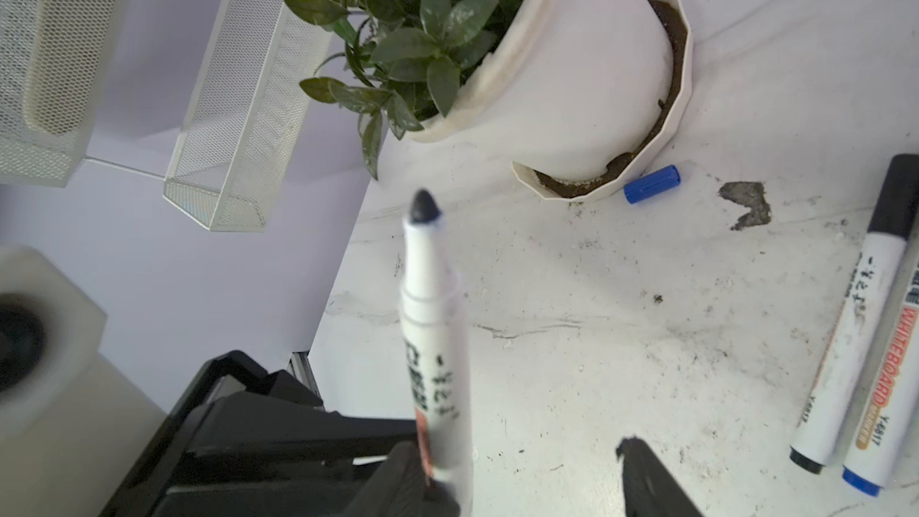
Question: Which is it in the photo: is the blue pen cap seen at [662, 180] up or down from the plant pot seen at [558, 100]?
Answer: down

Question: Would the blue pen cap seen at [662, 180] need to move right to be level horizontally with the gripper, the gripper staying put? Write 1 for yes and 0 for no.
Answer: 0

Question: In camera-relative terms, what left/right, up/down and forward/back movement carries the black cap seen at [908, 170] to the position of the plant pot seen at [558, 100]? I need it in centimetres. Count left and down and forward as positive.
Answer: (14.8, -4.2, 4.1)

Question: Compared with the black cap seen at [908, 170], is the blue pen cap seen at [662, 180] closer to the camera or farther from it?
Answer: farther

